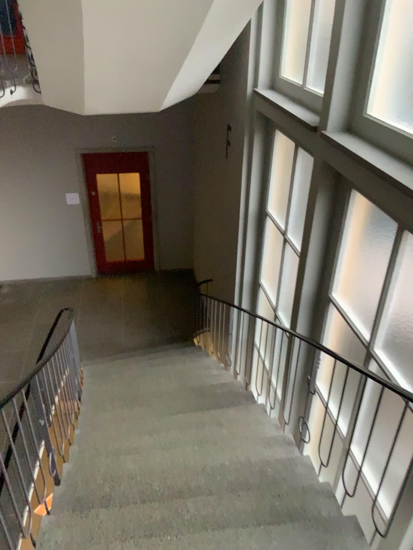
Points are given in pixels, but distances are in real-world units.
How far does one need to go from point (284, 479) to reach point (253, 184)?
2.90m

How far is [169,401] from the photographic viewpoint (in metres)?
4.45

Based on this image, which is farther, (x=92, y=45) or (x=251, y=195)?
(x=251, y=195)

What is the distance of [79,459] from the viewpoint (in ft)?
10.3

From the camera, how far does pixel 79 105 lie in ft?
14.3

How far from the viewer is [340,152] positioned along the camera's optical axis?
2.74 metres

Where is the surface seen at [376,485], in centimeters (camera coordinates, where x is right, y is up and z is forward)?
(87, -110, 235)

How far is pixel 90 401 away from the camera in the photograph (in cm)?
450

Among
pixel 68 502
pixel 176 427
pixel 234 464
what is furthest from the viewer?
pixel 176 427

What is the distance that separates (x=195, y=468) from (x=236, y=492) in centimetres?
38

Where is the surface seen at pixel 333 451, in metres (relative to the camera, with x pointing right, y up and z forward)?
(0.77, -1.10, 2.80)

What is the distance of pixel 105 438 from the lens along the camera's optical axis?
11.6ft

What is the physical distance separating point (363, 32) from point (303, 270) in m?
1.57

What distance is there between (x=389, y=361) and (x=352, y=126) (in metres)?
1.44

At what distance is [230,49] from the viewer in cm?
429

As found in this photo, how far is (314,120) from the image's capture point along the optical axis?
10.5ft

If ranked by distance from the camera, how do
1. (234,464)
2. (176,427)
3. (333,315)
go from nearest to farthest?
(234,464) → (333,315) → (176,427)

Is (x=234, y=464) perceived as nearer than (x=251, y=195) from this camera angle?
Yes

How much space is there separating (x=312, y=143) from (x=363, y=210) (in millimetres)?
580

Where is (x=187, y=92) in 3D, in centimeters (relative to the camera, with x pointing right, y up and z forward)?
(-17, 165, 433)

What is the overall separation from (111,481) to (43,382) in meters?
0.74

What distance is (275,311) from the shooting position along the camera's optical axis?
4.61m

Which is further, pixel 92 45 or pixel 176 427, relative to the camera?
pixel 176 427
